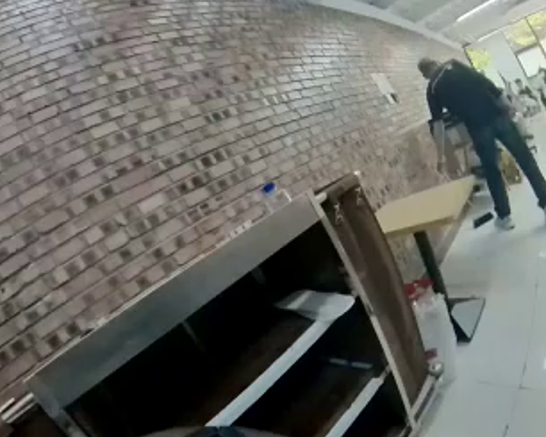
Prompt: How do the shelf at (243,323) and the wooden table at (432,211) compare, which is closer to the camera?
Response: shelf

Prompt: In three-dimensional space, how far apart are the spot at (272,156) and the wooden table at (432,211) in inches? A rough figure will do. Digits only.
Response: 32

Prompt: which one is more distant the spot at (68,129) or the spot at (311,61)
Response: spot at (311,61)

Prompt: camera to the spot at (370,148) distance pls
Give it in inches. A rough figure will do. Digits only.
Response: 79

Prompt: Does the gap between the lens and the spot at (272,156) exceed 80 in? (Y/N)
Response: N

